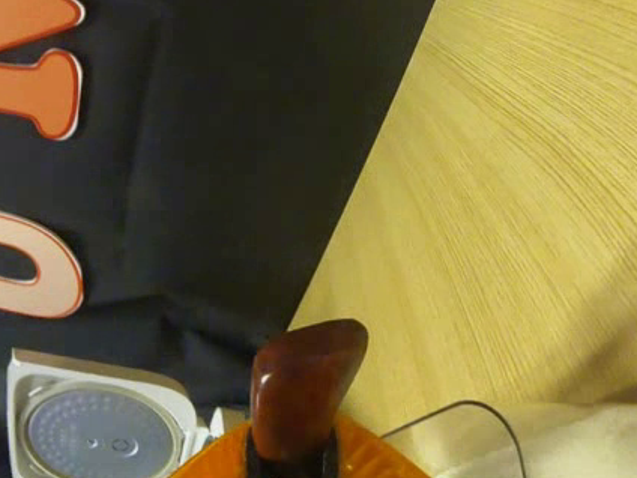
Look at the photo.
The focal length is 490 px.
> How much distance separates the camera from pixel x=199, y=355 in metres? No need to be exact. Return JSON.
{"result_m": 0.88}
> Please tell me whether pixel x=138, y=78 or pixel x=370, y=176 is farther from the camera. Return JSON.
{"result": "pixel x=370, y=176"}
> Is pixel x=41, y=78 less than 0.2 m away from where the picture was taken? Return JSON.
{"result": false}
> How far does the camera sit from pixel x=179, y=128 in metres? No need to be exact. Return JSON.
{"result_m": 0.53}
> Which one is farther, camera-wise: pixel x=137, y=151 or pixel x=559, y=358? Return JSON.
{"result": "pixel x=137, y=151"}
